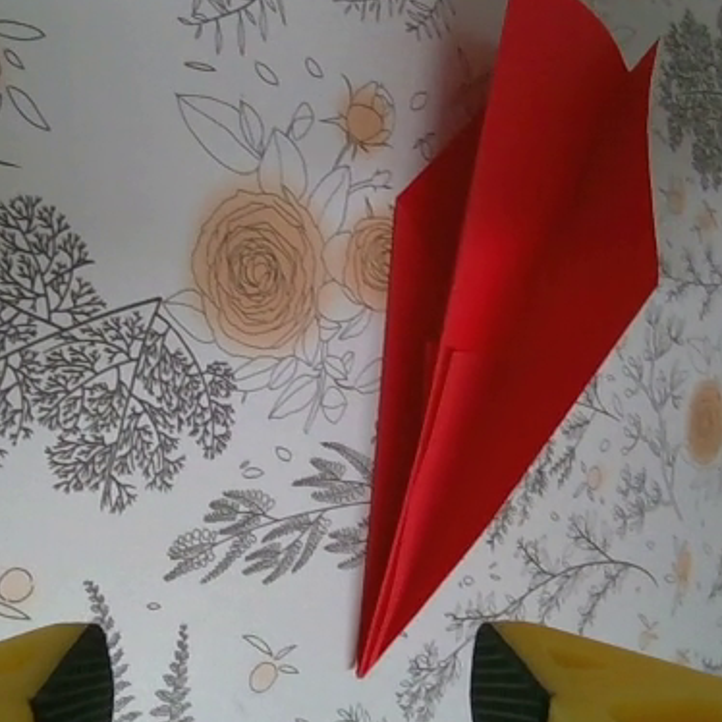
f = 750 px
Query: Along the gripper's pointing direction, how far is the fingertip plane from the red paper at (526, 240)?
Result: 14.2 centimetres.
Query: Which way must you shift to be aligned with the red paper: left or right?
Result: Right.
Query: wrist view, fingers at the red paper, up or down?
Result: Up.
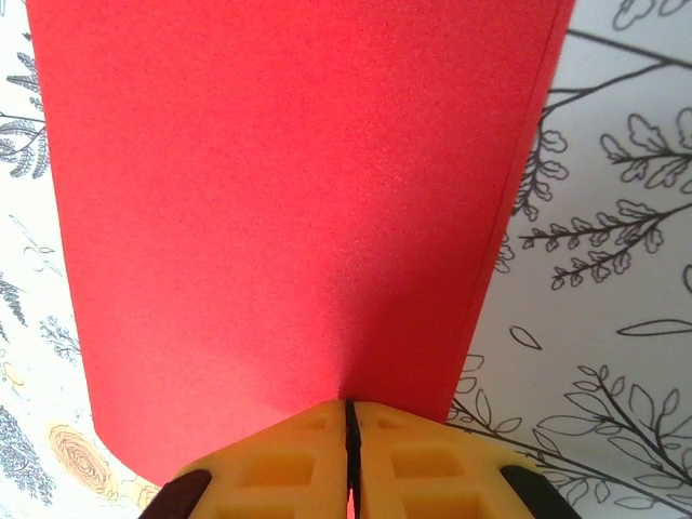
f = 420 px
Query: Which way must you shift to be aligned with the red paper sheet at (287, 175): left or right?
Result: Left.
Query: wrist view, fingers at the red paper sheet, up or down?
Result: Up.
